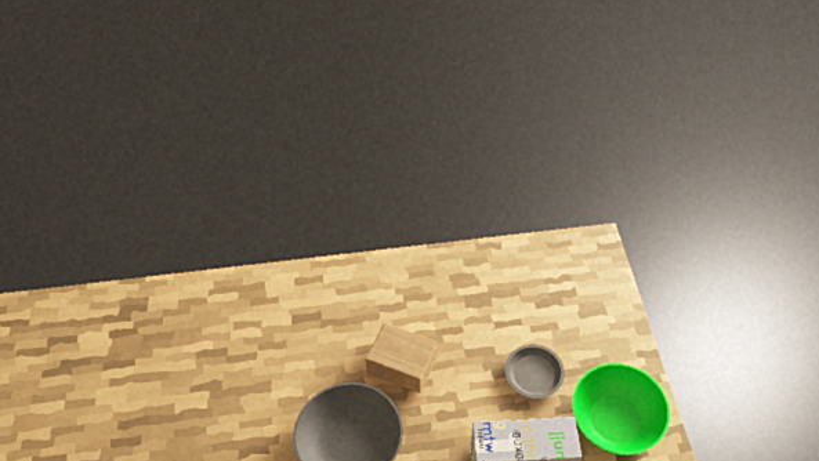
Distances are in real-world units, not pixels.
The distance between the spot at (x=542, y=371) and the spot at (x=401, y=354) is 7 inches.
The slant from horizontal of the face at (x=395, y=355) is 0 degrees.
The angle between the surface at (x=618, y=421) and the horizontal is 0 degrees.
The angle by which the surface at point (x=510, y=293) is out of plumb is 90 degrees.
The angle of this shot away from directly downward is 36 degrees.
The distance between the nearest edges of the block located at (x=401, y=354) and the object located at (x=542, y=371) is 3 inches.
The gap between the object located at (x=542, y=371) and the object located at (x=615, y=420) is 1 inch.
